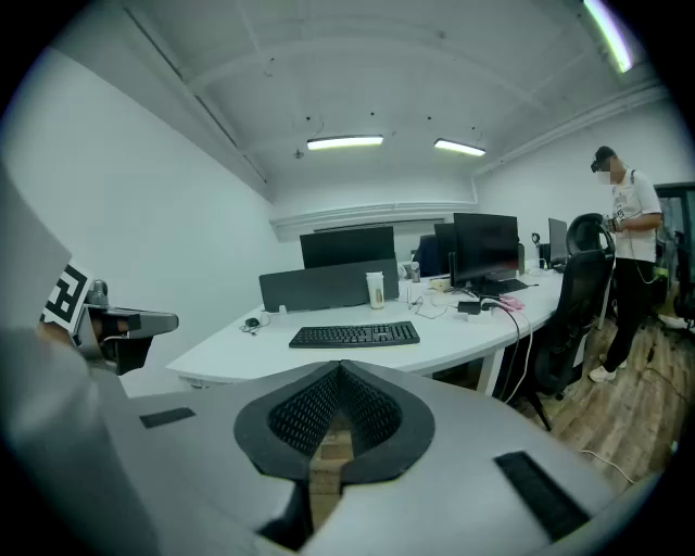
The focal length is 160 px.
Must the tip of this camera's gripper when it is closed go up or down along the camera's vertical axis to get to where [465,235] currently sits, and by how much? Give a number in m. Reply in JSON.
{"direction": "up", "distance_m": 0.286}

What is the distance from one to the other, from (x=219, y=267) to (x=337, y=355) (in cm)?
174.4

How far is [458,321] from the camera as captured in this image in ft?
1.826

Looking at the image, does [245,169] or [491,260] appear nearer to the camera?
[491,260]

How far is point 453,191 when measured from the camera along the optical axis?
3610 mm

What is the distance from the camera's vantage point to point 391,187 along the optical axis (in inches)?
141.55

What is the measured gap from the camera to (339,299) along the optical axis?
37.79 inches

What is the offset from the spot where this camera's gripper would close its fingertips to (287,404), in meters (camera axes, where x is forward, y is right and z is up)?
(-0.044, -0.020, -0.006)

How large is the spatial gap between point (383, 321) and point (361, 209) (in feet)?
11.189

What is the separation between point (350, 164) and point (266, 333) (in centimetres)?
412.2

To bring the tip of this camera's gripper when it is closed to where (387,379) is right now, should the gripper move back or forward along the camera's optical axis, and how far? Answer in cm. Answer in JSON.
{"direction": "back", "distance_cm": 2.4}

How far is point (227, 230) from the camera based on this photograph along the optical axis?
175.9cm

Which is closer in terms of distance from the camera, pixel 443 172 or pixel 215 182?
pixel 215 182

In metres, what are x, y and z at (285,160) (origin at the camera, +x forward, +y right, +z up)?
(3.027, -1.310, 2.560)

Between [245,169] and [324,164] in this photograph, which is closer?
[245,169]

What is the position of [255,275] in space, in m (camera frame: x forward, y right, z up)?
(2.357, -1.381, 0.028)

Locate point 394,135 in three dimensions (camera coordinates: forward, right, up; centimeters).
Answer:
(265.2, 101.3, 289.5)

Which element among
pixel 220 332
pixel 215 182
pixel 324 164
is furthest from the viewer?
pixel 324 164

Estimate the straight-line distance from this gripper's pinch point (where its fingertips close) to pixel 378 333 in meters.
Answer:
0.483

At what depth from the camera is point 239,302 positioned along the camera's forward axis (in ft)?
5.871

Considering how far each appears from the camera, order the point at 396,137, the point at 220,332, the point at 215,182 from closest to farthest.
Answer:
1. the point at 220,332
2. the point at 215,182
3. the point at 396,137

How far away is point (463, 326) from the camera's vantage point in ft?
1.701

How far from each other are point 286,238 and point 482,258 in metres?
3.889

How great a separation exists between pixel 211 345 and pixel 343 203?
372.2 cm

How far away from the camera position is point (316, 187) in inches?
140.62

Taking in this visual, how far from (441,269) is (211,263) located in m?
2.098

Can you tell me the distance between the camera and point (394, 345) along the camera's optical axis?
1.590ft
